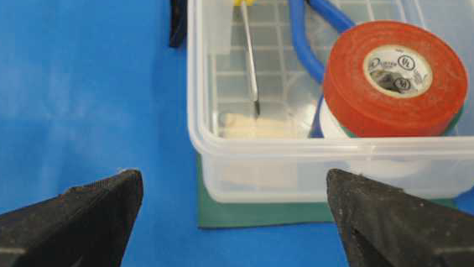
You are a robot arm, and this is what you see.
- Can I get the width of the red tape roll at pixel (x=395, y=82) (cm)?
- 7 cm
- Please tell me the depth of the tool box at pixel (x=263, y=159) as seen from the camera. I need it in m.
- 0.27 m
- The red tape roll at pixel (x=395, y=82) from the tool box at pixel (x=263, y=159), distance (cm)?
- 9 cm
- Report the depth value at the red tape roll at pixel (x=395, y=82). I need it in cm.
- 30 cm
